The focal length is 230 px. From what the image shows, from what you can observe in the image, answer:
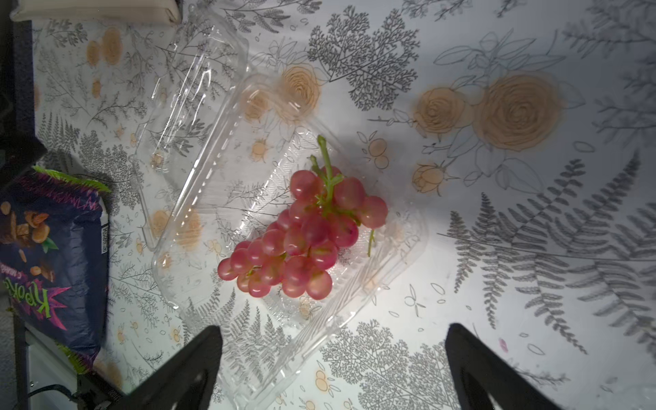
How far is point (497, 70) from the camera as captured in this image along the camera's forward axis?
134 mm

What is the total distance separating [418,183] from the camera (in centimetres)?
15.4

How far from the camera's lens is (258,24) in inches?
7.56

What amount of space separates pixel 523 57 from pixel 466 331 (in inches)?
5.57

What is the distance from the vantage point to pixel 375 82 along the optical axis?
0.160 metres

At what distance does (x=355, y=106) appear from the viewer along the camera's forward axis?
0.166 metres

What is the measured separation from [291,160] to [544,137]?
164 mm

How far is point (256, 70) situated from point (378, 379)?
253 millimetres

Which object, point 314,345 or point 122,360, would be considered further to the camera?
point 122,360

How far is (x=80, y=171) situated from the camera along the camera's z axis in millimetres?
314

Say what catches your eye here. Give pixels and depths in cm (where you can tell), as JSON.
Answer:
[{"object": "raised stem", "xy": [324, 155]}, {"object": "open container", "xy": [171, 283], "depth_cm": 25.8}]

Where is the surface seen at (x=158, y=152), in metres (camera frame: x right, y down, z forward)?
(-0.189, -0.056, 0.251)

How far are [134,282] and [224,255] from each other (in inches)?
6.26

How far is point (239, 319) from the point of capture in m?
0.224

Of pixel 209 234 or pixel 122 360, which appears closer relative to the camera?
pixel 209 234

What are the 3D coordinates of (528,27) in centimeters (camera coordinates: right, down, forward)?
(10.9, -9.3, 12.7)

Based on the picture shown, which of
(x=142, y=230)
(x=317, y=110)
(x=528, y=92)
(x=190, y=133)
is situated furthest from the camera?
(x=142, y=230)

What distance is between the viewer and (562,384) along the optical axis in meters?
0.133
